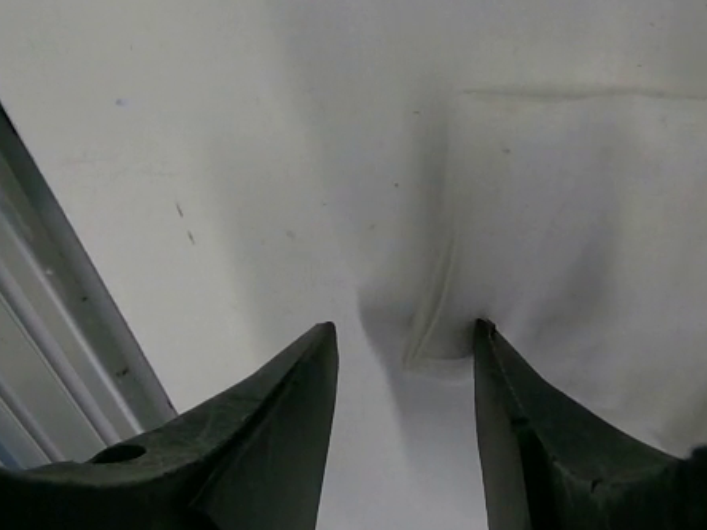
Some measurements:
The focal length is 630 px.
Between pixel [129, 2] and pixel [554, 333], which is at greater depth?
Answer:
pixel [554, 333]
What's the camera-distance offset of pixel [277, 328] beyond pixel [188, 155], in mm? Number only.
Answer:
27
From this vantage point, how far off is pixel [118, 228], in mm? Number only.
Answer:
171
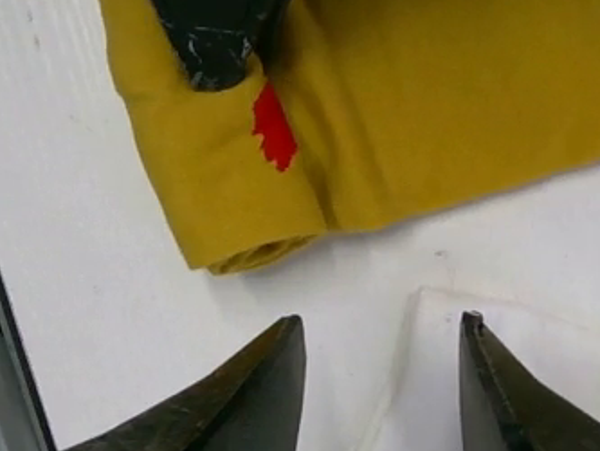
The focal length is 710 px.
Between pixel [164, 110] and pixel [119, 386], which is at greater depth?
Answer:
pixel [119, 386]
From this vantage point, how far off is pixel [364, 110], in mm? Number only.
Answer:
203
